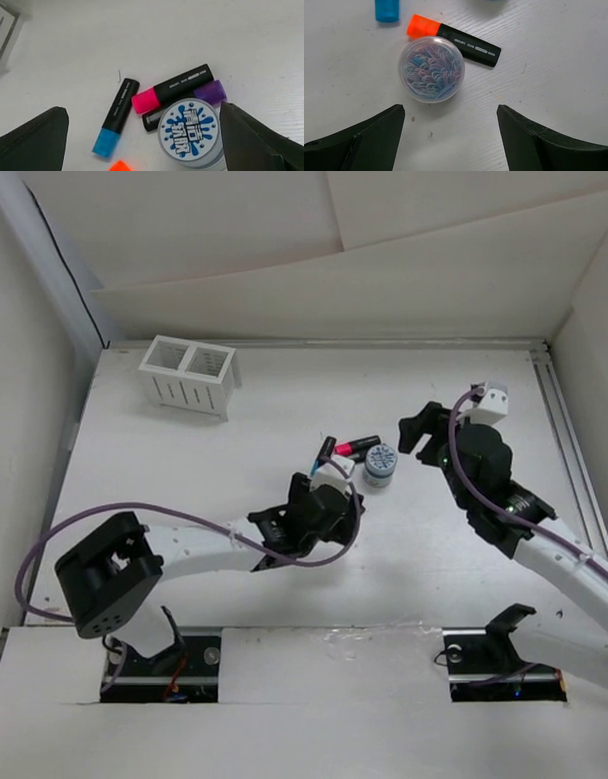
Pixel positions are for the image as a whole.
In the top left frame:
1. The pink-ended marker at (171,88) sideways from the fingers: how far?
Right: 0.025 metres
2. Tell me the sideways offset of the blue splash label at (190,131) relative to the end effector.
Right: 0.039 metres
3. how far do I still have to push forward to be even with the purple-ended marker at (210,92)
0.147 metres
